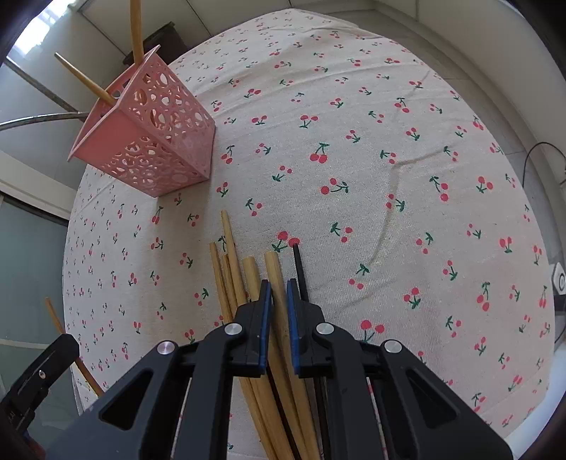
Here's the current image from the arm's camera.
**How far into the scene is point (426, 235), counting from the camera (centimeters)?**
Around 11.0 centimeters.

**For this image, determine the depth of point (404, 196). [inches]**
4.7 inches or so.

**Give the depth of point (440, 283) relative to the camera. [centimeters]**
About 10.0 centimeters.

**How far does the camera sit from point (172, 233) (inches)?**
Its depth is about 6.6 inches.

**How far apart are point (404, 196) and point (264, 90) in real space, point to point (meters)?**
Around 0.161 meters, point to point.

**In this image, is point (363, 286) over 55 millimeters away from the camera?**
Yes.

